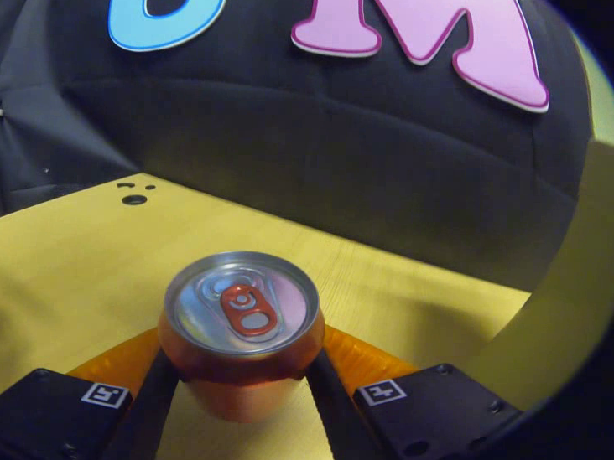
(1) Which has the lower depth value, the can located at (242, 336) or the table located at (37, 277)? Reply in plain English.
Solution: The can is closer.
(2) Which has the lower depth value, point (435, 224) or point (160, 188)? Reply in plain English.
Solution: Point (435, 224) is closer.
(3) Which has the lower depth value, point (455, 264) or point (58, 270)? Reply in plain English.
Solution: Point (58, 270) is closer.
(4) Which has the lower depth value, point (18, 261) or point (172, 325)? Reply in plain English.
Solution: Point (172, 325) is closer.
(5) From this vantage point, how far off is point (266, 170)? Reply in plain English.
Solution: I'd estimate 0.449 m.
